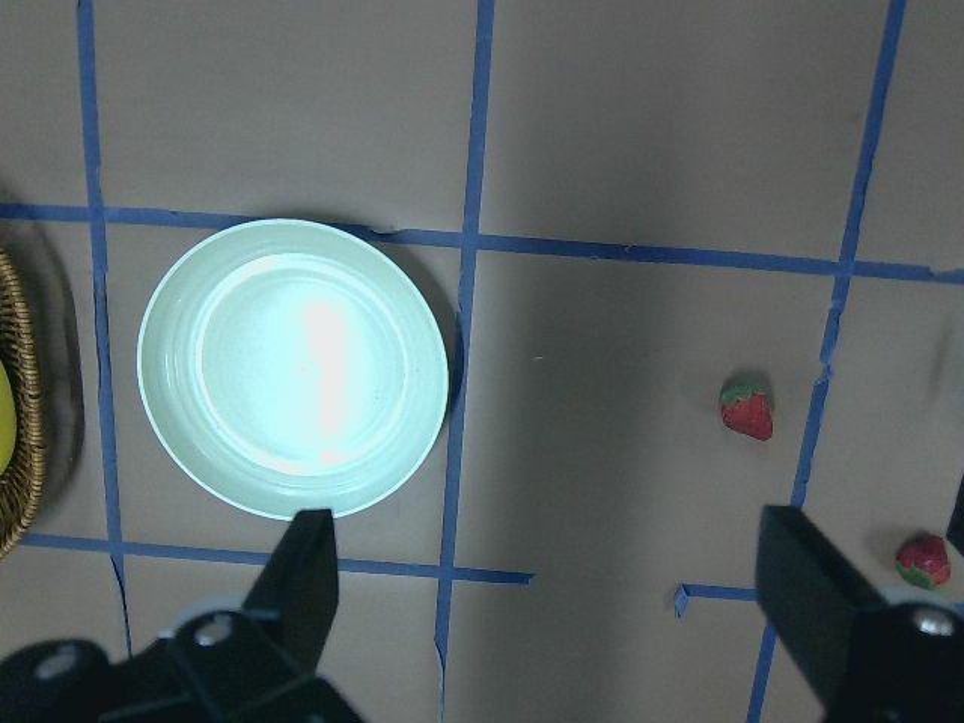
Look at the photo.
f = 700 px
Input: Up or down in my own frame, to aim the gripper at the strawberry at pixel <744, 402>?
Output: Down.
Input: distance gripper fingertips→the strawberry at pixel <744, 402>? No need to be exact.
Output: 32cm.
